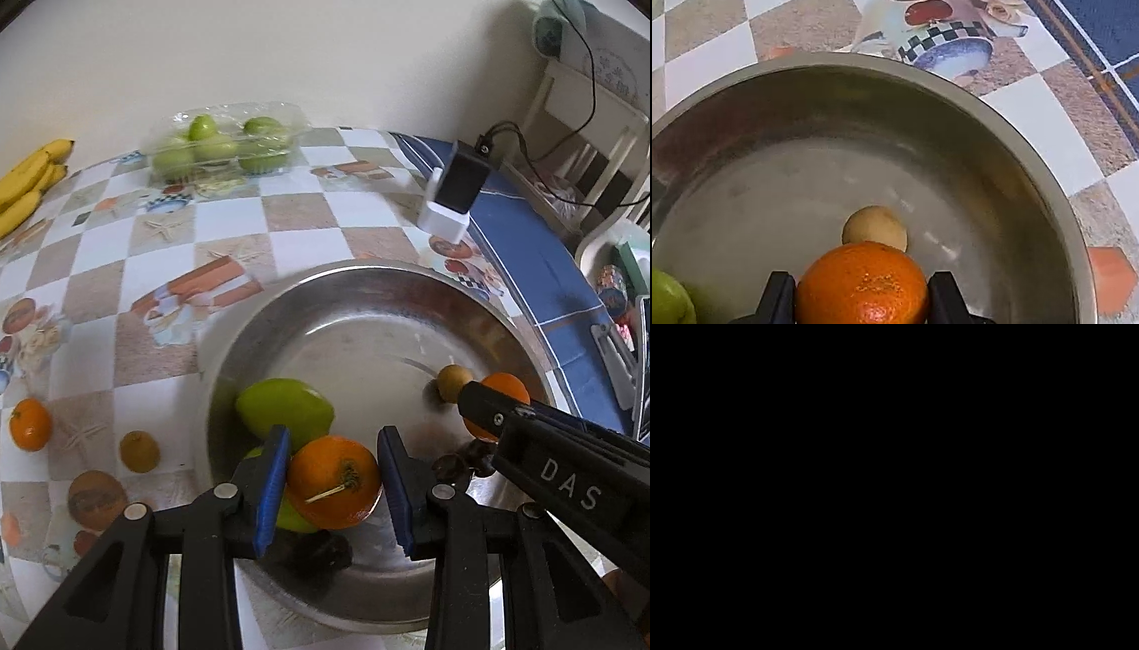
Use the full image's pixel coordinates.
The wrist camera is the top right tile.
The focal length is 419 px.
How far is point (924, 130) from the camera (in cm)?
17.3
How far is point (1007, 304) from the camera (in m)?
0.150
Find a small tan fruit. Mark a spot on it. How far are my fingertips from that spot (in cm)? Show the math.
Where the fingertips would meet: pixel (860, 291), depth ≈ 12.9 cm
Small tan fruit: pixel (874, 228), depth ≈ 15.7 cm
Forward = object depth - fingertip depth = 15.7 - 12.9 = 2.8 cm
Right of the fingertips ≈ 0.6 cm
Down from the fingertips ≈ -1.7 cm
Straight-line distance = √(forward² + right² + down²) = √(2.8² + 0.6² + (-1.7)²) = 3.3 cm
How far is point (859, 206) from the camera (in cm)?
18.4
